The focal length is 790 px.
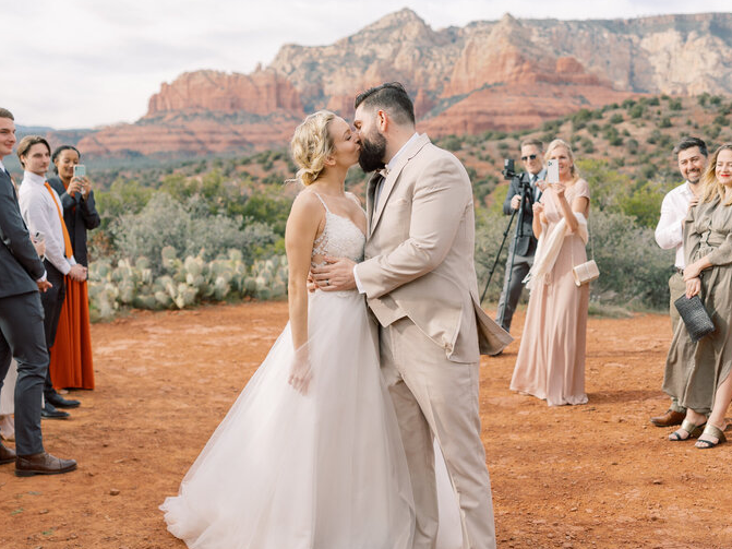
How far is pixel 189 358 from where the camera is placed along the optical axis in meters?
9.00

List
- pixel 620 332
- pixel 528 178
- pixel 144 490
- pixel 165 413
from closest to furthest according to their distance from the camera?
pixel 144 490, pixel 165 413, pixel 528 178, pixel 620 332

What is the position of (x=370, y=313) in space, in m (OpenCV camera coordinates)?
(0.02, 0.18, 3.59)

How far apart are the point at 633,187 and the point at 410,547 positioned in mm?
21479

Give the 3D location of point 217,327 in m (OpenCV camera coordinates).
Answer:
(-2.05, 0.74, 10.89)

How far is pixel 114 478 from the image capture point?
16.8 ft

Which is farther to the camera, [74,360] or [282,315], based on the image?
[282,315]

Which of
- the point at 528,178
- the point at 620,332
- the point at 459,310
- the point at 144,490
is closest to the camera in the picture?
the point at 459,310

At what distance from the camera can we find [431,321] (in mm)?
3235

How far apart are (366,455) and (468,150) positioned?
4063cm

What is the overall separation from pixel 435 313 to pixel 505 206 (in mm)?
5664

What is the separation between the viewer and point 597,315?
39.0 feet

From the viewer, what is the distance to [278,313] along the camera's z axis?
471 inches

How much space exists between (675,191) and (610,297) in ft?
21.9

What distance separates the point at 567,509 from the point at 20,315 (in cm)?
355

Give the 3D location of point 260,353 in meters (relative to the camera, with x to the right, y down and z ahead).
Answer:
(-1.25, 0.93, 9.33)

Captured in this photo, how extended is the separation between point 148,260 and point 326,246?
10.4 m

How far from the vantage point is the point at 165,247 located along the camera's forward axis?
13.7 meters

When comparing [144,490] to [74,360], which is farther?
[74,360]

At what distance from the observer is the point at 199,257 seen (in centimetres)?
1286

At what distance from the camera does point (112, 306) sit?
38.3 ft

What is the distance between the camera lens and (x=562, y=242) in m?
6.80

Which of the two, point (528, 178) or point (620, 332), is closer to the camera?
point (528, 178)
